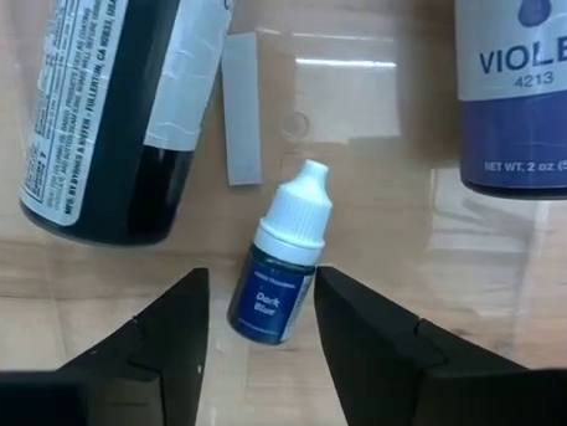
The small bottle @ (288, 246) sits 4 in from the camera.
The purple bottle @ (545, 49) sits 3 in from the camera.
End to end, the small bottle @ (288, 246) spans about 2 in.
